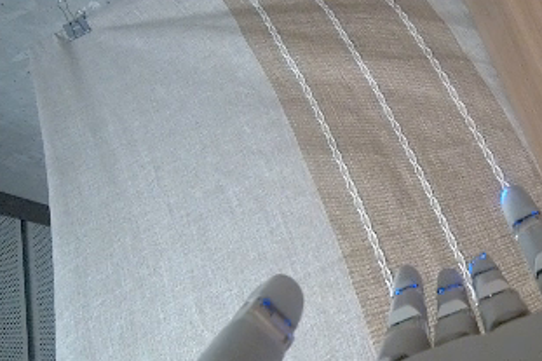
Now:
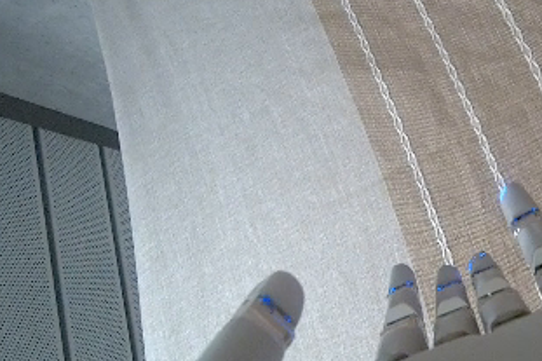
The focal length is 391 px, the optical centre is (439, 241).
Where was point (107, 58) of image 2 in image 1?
[45, 134]
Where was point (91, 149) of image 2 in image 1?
[12, 225]
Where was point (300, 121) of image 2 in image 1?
[257, 200]
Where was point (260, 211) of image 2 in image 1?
[209, 294]
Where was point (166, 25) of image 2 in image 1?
[117, 104]
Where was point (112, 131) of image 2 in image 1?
[41, 206]
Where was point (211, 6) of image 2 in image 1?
[168, 87]
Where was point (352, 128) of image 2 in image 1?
[312, 208]
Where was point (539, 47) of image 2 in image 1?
[491, 136]
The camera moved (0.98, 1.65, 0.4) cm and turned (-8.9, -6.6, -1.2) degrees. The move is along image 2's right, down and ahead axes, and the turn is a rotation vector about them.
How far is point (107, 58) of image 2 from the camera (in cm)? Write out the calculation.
Same point in image 1: (45, 134)
Lens distortion: small, but non-square pixels can throw off triangulation
Depth by eye ~ 79.2 cm
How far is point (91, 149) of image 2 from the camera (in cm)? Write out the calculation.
Same point in image 1: (12, 225)
Lens distortion: small, but non-square pixels can throw off triangulation
Depth by eye ~ 140.4 cm
